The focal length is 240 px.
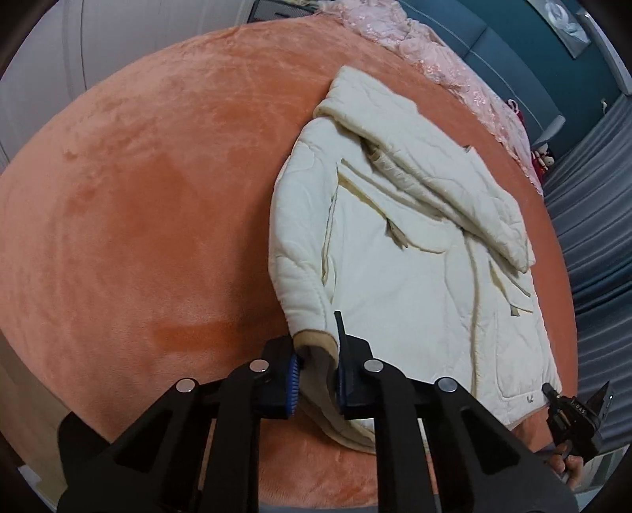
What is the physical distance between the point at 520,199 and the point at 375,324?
2.876ft

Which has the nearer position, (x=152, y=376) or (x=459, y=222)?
(x=152, y=376)

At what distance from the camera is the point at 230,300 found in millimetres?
154

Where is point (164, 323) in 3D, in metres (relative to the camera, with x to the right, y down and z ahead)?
(-0.096, 0.043, 0.129)

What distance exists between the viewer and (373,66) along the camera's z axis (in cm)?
53.3

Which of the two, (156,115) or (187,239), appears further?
(156,115)

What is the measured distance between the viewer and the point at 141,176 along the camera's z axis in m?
0.157

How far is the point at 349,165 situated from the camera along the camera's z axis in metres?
0.231

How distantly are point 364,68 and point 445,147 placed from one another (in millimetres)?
375

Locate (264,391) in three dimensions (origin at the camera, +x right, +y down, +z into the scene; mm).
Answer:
(-17, 44, 70)

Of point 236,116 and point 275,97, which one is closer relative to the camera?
point 236,116

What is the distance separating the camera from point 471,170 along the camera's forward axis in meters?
0.329

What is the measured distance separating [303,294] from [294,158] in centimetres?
12.2

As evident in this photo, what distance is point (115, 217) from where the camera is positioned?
13.6cm

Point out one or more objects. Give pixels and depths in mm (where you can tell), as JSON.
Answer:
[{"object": "teal headboard", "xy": [498, 43]}, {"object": "pink lacy quilt", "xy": [431, 47]}, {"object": "cream quilted jacket", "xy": [399, 245], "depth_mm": 223}, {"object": "orange plush bedspread", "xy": [138, 221], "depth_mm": 144}]

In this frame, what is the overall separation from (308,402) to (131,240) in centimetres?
16.4

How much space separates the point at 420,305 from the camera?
0.654ft

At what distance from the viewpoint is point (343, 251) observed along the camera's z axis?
18.9 cm
